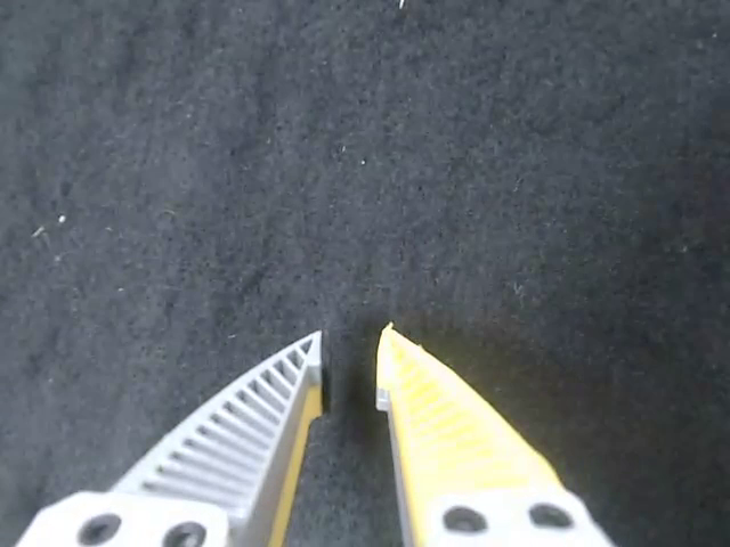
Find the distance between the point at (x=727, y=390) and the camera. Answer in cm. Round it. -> About 13 cm.
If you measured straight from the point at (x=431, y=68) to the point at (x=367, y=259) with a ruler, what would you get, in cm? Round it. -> Roughly 6 cm in a straight line.
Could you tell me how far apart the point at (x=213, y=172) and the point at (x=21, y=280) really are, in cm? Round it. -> roughly 6 cm
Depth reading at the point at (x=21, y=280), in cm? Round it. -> That's 14 cm.
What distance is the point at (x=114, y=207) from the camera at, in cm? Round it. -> 14 cm.
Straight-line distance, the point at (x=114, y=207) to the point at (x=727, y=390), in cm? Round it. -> It comes to 17 cm.
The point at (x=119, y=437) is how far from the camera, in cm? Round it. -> Looks like 14 cm.
